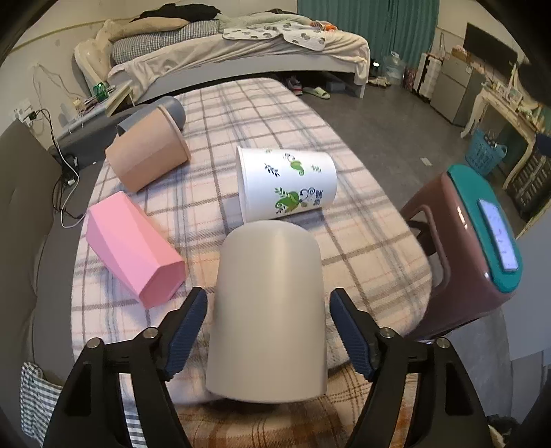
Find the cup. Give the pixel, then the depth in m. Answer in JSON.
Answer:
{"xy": [270, 310], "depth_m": 0.096}

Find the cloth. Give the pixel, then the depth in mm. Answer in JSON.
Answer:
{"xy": [241, 113], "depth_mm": 326}

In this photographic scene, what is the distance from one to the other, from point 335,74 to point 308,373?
2.330 m

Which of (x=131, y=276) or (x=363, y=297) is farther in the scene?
(x=363, y=297)

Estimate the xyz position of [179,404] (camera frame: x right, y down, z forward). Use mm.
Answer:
(-76, 144, 127)

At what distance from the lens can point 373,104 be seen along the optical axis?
1.423 metres

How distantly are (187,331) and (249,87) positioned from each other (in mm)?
506

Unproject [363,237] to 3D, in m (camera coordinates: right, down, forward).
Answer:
(0.094, 0.001, 0.191)

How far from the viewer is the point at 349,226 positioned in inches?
7.80

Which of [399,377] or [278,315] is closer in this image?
[399,377]

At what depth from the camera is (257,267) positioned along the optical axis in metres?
0.111

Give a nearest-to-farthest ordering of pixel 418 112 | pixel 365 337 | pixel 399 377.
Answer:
1. pixel 399 377
2. pixel 365 337
3. pixel 418 112

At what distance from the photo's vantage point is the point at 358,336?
0.070 m

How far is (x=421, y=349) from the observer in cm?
5.8

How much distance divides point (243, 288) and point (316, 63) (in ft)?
5.601

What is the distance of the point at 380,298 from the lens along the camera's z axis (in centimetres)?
16.0

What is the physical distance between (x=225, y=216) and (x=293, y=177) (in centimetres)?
8.5

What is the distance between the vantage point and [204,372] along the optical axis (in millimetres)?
137

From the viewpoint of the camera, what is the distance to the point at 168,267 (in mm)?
142
